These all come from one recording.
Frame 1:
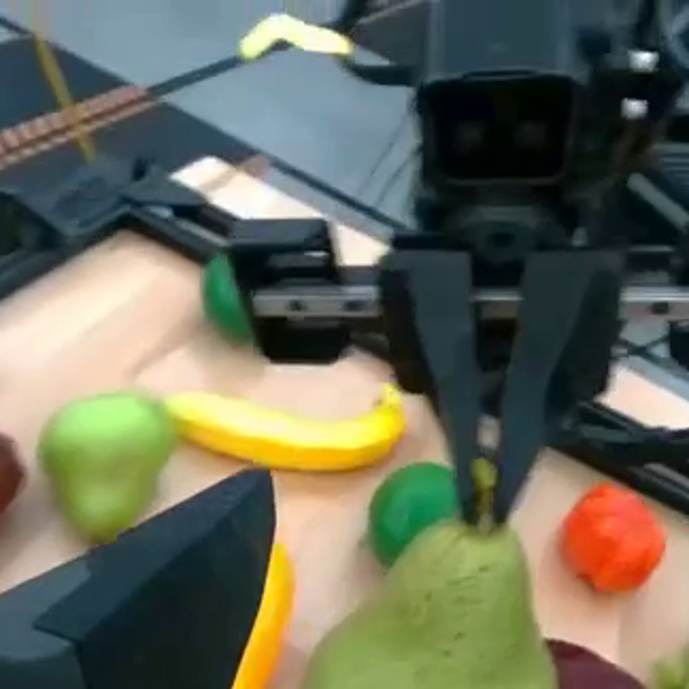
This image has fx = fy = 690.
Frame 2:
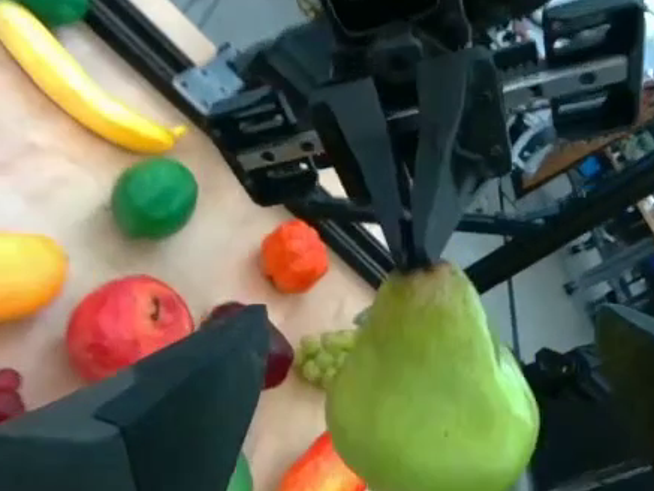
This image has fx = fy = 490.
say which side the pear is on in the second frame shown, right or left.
right

